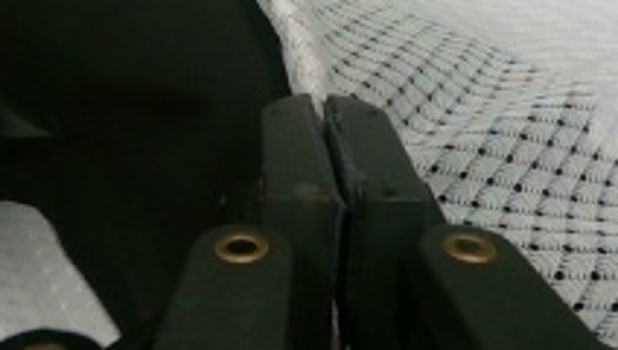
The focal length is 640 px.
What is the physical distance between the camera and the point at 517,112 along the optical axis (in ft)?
0.817

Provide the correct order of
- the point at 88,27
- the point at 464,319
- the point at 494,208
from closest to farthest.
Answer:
the point at 464,319 < the point at 88,27 < the point at 494,208

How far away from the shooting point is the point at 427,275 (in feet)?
0.235

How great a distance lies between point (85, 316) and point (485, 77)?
0.567ft

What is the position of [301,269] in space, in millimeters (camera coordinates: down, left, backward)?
(12, 1, -81)

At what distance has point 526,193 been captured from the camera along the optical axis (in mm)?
236

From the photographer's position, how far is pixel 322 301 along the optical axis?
8.2 cm

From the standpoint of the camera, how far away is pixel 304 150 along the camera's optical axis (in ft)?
0.298

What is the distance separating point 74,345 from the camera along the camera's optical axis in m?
0.062

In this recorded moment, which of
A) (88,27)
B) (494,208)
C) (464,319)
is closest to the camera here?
(464,319)

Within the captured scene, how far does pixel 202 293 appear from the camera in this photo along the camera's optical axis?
6.5cm

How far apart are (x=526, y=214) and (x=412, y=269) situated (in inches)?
6.68

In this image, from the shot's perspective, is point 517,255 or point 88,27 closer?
point 517,255

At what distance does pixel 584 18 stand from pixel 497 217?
0.350ft

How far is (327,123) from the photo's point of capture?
4.33 inches

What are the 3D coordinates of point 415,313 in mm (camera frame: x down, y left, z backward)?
(16, -12, -77)

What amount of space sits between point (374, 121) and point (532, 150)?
157mm

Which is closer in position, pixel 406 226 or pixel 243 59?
pixel 406 226

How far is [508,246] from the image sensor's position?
0.075m

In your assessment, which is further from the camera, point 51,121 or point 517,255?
point 51,121

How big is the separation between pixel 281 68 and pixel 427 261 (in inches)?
4.00

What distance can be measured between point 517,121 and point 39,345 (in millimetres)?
217

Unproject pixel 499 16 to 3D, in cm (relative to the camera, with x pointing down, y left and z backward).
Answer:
(-6.9, -8.2, -27.2)
